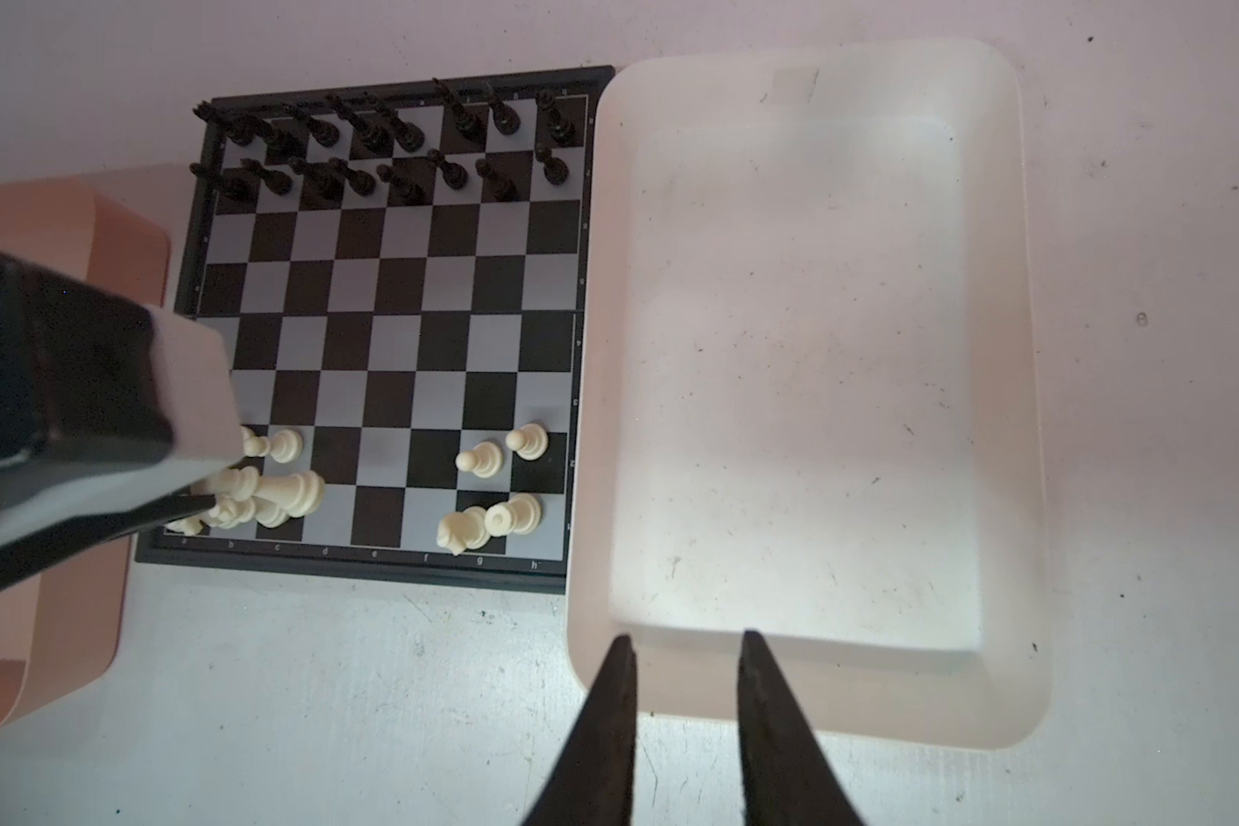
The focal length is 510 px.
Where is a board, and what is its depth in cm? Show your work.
Pixel: (394, 315)
Endpoints: (350, 576), (395, 85)
Size in the image = sqrt((395 - 350)**2 + (576 - 85)**2) = 493 px
Actual size ~ 24.7 cm
Depth = focal length * actual size / size in the image = 510 * 24.7 / 493 = 25.6 cm
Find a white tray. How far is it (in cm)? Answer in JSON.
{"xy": [810, 495], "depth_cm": 24.0}
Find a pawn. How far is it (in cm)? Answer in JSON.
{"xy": [529, 438], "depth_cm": 23.7}
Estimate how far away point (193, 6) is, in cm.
34.6
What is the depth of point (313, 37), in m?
0.33
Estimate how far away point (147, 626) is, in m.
0.28
